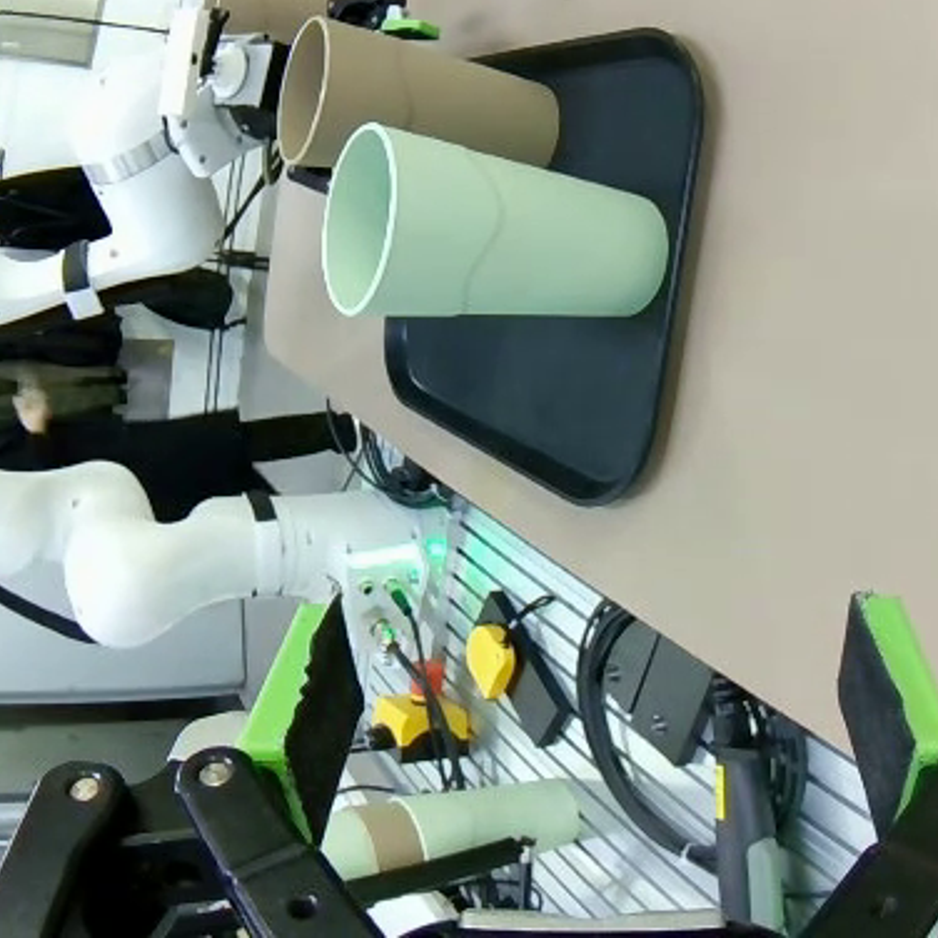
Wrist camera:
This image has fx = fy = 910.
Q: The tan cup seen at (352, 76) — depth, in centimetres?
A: 46.2 cm or so.
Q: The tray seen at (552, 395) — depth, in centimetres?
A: 54.8 cm or so.
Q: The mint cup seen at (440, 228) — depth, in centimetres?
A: 37.7 cm or so.
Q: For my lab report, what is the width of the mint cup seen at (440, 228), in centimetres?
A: My estimate is 7.2 cm.
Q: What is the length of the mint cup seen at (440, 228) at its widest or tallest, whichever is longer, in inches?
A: 6.7 in end to end.
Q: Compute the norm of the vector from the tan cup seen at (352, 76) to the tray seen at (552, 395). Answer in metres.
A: Roughly 0.221 m.
